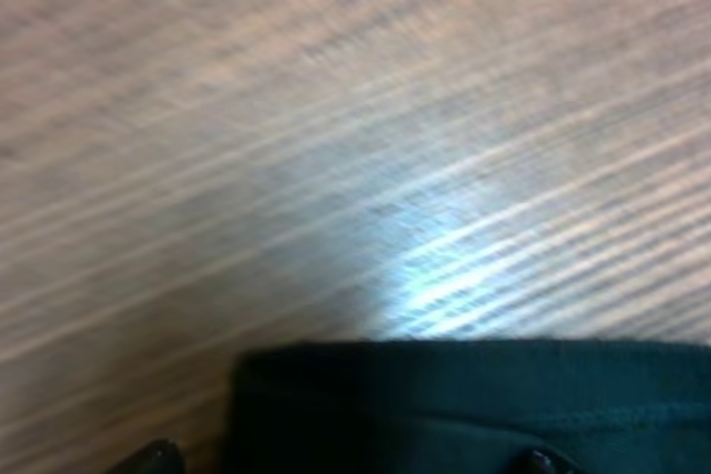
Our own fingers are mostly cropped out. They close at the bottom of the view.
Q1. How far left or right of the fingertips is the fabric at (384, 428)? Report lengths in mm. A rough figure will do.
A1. 6 millimeters right

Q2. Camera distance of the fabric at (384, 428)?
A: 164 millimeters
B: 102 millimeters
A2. B

